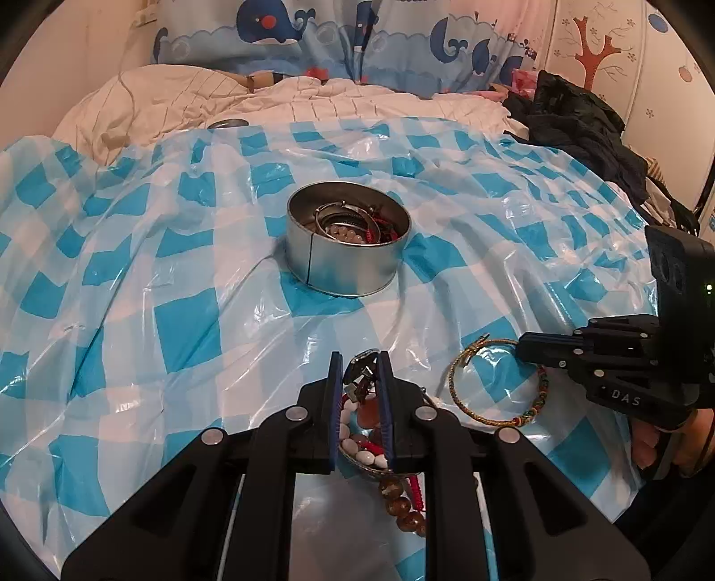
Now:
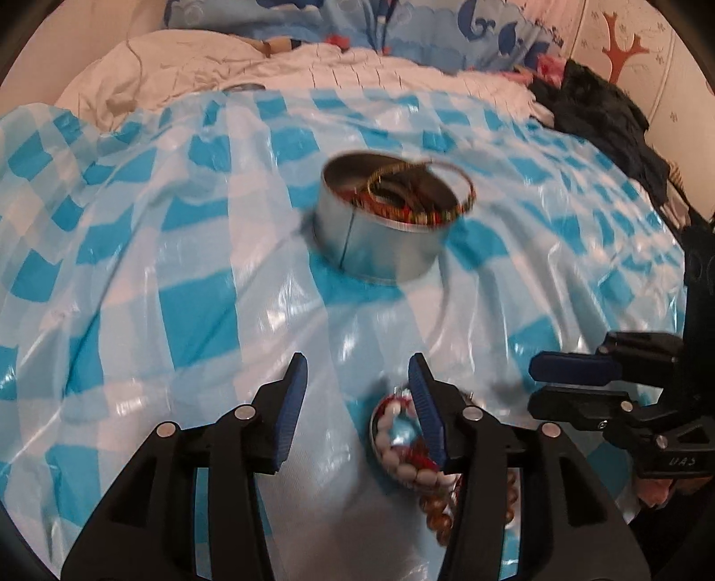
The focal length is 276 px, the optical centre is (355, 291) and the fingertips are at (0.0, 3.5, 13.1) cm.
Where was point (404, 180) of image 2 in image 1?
[367, 206]
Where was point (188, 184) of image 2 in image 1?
[178, 217]
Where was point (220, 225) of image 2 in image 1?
[206, 252]
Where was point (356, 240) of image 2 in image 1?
[319, 260]
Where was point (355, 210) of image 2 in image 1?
[313, 236]
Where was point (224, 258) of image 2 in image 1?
[209, 279]
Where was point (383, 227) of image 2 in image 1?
[341, 248]
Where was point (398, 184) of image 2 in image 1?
[361, 210]
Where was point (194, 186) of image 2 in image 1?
[184, 218]
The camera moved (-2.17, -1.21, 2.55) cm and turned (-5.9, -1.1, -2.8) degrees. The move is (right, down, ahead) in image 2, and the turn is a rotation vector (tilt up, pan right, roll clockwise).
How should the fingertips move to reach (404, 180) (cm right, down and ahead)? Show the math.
In image 1: (367, 206)
Lens distortion: too large to triangulate
Depth ≈ 21.2 cm
Right of the camera ≈ 4.1 cm
Down from the camera ≈ -9.1 cm
Offset = (right, down, depth) − fingertips = (4.1, -9.1, 21.2) − (0.0, 3.5, 13.1) = (4.1, -12.6, 8.1) cm
Is that point where the fingertips would close? no
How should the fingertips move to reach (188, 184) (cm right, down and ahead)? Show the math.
In image 1: (178, 217)
Lens distortion: too large to triangulate
Depth ≈ 20.5 cm
Right of the camera ≈ -15.3 cm
Down from the camera ≈ -9.8 cm
Offset = (right, down, depth) − fingertips = (-15.3, -9.8, 20.5) − (0.0, 3.5, 13.1) = (-15.3, -13.3, 7.4) cm
Is that point where the fingertips would close? no
